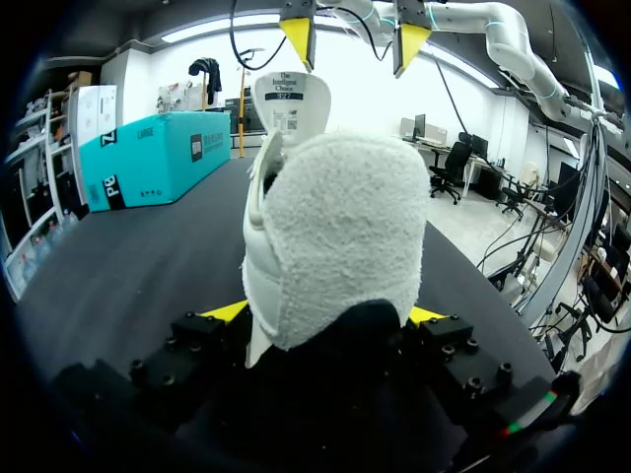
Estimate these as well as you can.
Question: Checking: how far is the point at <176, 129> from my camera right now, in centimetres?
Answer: 26.2

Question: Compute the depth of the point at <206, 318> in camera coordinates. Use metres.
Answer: 0.071

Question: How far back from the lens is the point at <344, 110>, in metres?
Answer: 2.755

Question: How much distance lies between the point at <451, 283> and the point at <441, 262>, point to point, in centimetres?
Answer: 3.4

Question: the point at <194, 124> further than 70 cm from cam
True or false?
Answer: false

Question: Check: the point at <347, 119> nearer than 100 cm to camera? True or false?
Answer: false

